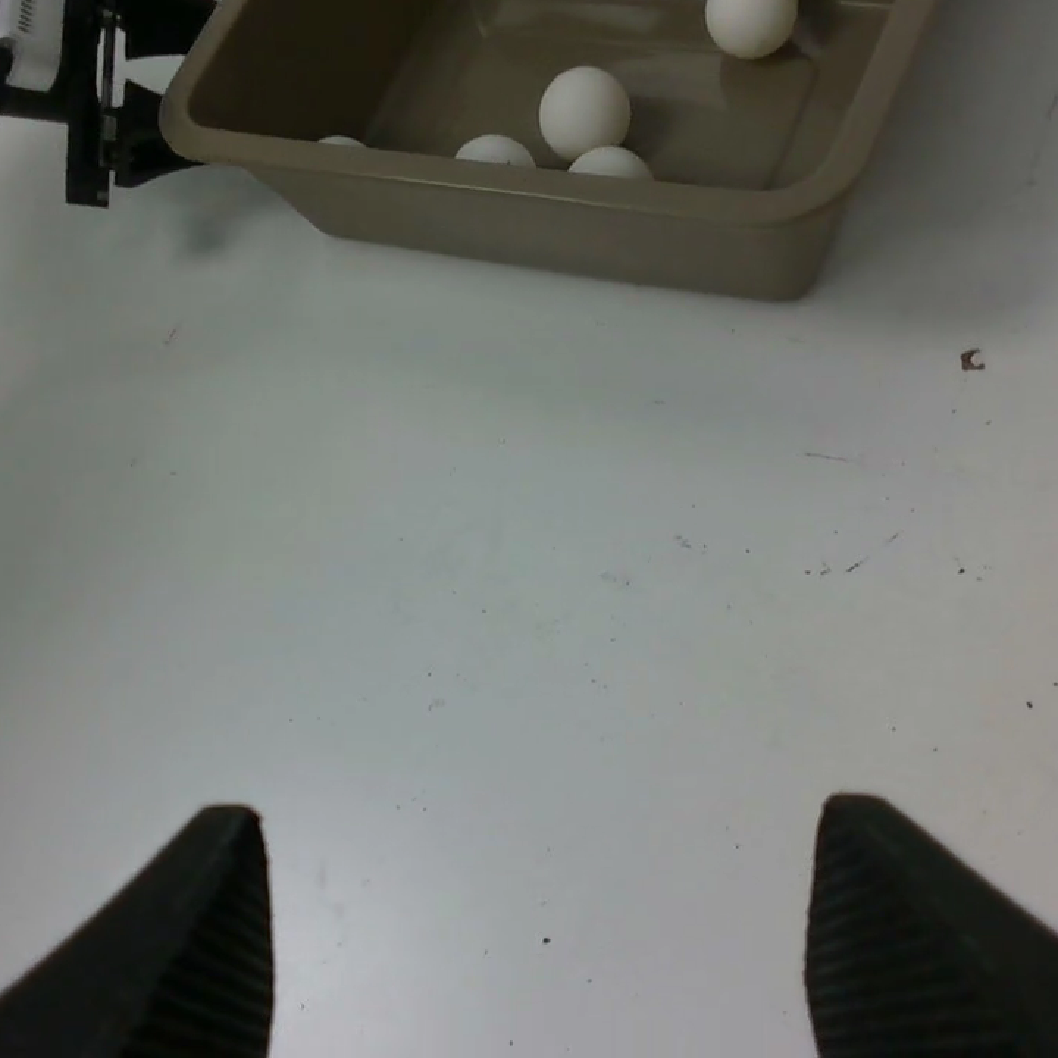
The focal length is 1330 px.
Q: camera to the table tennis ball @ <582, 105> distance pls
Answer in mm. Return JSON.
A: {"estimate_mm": 571}
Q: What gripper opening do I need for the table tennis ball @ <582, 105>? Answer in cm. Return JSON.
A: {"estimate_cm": 4.0}
